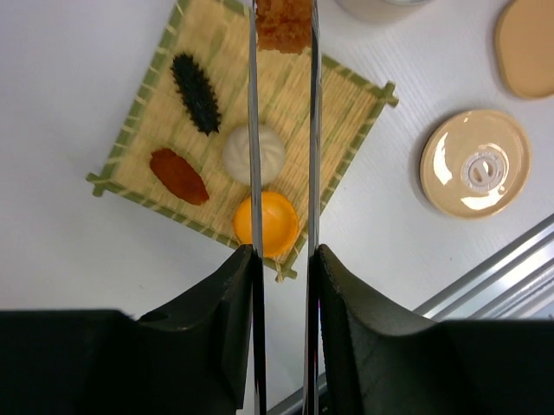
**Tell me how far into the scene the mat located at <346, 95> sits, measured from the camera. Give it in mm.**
325

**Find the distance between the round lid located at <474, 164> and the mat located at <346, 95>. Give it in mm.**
156

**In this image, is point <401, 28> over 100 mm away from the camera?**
yep

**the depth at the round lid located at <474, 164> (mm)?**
353

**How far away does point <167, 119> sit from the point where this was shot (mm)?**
324

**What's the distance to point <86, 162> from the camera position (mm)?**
333

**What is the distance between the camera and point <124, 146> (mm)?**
320

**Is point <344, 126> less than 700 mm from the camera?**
yep

